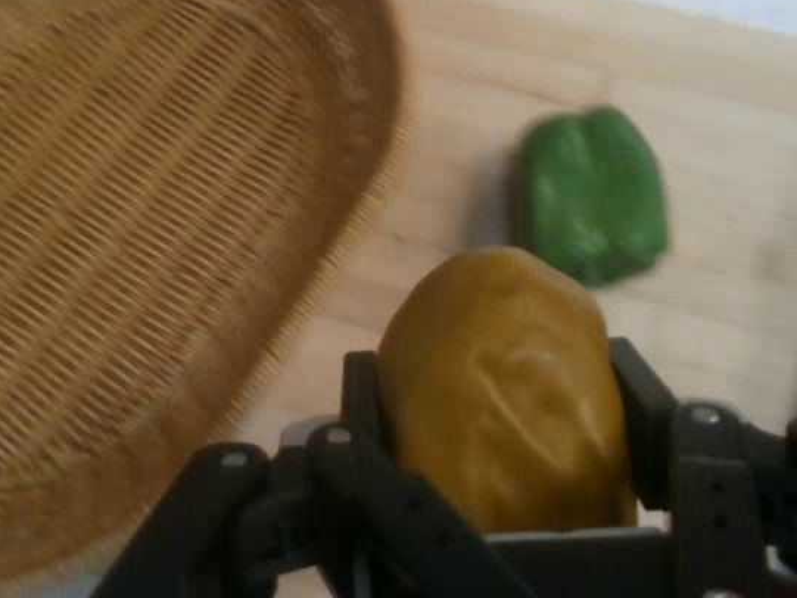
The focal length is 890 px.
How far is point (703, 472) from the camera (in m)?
0.115
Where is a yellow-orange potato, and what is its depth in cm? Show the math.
Location: (510, 383)
Edges: (385, 410), (615, 378)
Apparent size = √((615 − 385)² + (410 − 378)²) = 232 px
Real size ≈ 4.1 cm
Depth = focal length × real size / apparent size = 890 × 4.1 / 232 = 15.7 cm
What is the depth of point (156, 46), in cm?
46.8
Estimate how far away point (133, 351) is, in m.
0.422
